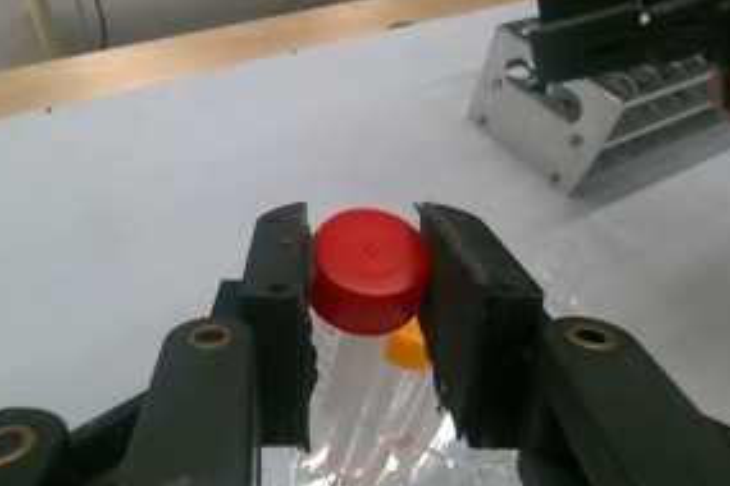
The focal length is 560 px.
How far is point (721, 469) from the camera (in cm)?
5.1
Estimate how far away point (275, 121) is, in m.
0.40
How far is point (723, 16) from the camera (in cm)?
17.7
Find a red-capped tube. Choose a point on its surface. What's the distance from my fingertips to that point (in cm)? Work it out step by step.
Where the fingertips would meet: at (354, 279), depth ≈ 11.4 cm
Red-capped tube: at (367, 272), depth ≈ 9.8 cm
Ahead = object depth - fingertip depth = 9.8 - 11.4 = -1.6 cm
Right of the fingertips ≈ 0.1 cm
Down from the fingertips ≈ -0.2 cm
Straight-line distance = sqrt(ahead^2 + right^2 + down^2) = sqrt((-1.6)^2 + 0.1^2 + (-0.2)^2) = 1.6 cm
